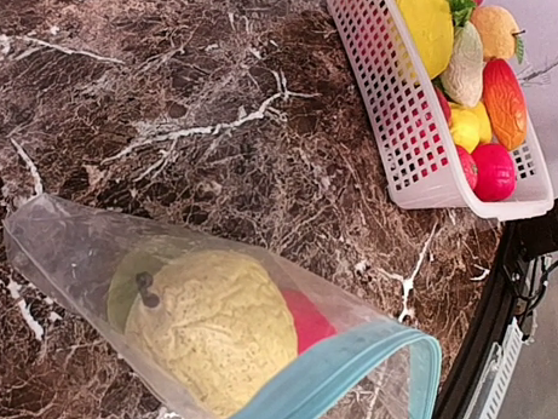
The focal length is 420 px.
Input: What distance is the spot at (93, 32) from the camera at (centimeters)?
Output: 28.4 cm.
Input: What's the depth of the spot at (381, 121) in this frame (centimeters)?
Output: 40.4 cm.
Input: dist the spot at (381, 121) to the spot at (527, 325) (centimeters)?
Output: 39.3 cm.
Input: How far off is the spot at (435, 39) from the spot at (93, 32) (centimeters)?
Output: 29.2 cm.
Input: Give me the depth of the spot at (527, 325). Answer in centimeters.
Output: 53.2 cm.
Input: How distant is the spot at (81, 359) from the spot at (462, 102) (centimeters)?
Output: 45.1 cm.
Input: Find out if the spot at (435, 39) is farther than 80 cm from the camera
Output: No.
